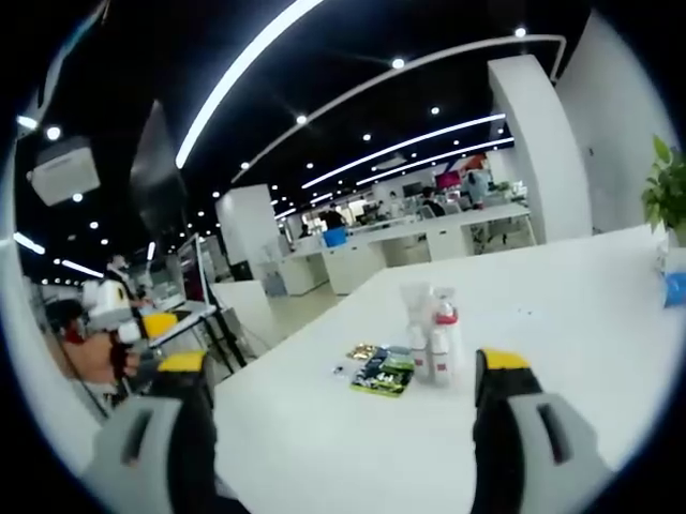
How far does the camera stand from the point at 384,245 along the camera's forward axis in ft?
10.657

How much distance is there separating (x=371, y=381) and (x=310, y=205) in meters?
4.855

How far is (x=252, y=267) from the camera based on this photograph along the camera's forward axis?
13.415 feet

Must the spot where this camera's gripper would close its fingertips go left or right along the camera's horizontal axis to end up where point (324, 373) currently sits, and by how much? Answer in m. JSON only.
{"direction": "left", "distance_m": 0.058}

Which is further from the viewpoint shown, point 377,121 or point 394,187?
point 394,187

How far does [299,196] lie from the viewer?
5.061 metres

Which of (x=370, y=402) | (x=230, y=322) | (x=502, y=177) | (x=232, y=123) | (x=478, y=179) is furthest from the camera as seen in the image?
(x=502, y=177)

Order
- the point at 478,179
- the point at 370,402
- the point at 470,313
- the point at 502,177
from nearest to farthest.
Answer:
the point at 370,402 → the point at 470,313 → the point at 478,179 → the point at 502,177

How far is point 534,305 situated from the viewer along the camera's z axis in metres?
0.404

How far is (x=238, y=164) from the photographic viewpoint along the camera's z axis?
364.4 centimetres

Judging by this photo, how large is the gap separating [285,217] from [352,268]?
2.490 meters

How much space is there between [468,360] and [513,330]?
0.445ft

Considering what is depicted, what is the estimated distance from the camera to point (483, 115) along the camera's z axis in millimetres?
3295

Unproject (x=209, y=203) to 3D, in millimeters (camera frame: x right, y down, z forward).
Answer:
(-3049, -1141, 4336)

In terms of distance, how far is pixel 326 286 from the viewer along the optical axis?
4.078 m

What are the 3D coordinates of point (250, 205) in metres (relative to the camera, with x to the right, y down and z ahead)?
(-1.917, -1.006, 4.223)

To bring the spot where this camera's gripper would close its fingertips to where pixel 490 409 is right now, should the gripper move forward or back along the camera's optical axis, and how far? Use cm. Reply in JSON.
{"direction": "back", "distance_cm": 7.0}

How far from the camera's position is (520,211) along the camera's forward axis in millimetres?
1844

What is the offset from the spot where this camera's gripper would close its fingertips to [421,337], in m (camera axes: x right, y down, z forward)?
(0.118, 0.085, 0.214)

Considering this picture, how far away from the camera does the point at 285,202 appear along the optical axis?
504.3 cm

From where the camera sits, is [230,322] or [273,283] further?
[273,283]

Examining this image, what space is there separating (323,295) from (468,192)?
3.204m

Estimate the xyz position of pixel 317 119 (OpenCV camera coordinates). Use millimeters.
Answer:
(-428, -2172, 3129)

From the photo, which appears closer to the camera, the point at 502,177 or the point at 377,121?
the point at 377,121

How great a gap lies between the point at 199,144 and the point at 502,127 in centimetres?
621.6

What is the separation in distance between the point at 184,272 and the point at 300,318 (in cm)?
221.2

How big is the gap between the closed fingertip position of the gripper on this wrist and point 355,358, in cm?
42.4
